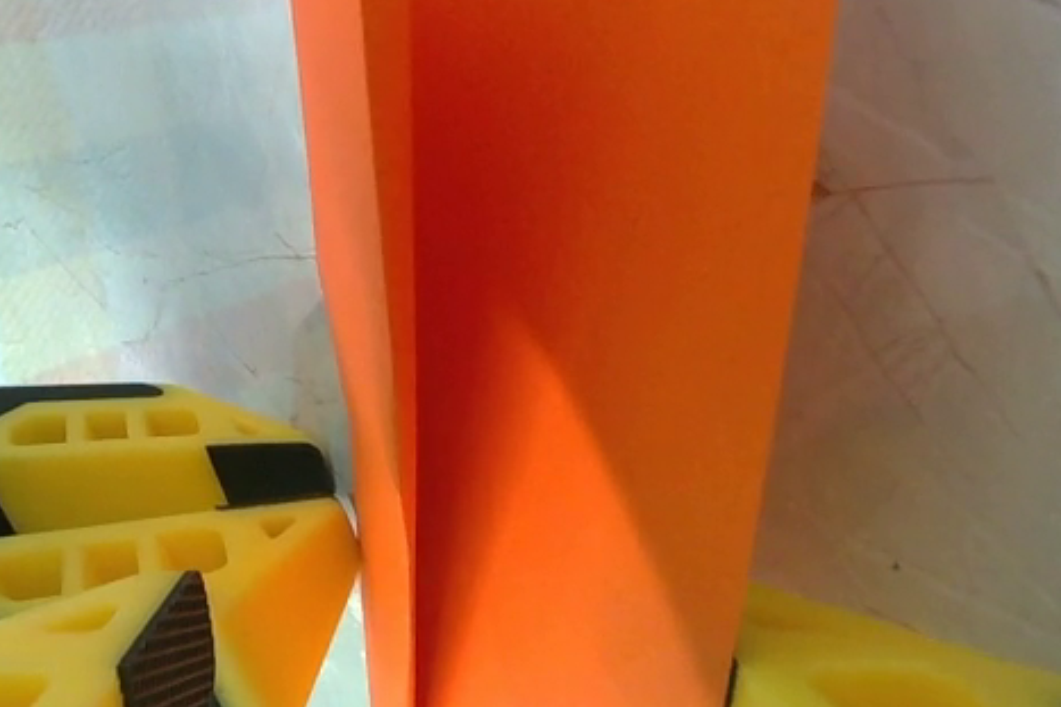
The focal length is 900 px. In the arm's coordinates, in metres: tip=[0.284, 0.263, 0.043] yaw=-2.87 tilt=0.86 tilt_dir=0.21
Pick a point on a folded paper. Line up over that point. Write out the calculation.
Folded paper: at (603, 298)
Where the gripper would land: (548, 534)
Error right in the picture ≈ 0.005 m
Error up in the picture ≈ 0.032 m
Picture right, in the arm's axes = (cos(yaw), sin(yaw)) = (cos(-2.87), sin(-2.87)) = (-0.963, -0.268)
Picture up, in the arm's axes = (-sin(yaw), cos(yaw)) = (0.268, -0.963)
Move = error right × picture right + error up × picture up = 0.005 × (-0.963, -0.268) + 0.032 × (0.268, -0.963) = (0.004, -0.032) m
Target = tip + move = (0.284, 0.263) + (0.004, -0.032) = (0.288, 0.231) m
Distance to move = √(0.004² + (-0.032)²) = 0.032 m
Lined up to begin with (within 0.02 m)? 0.032 ≥ 0.02, so no
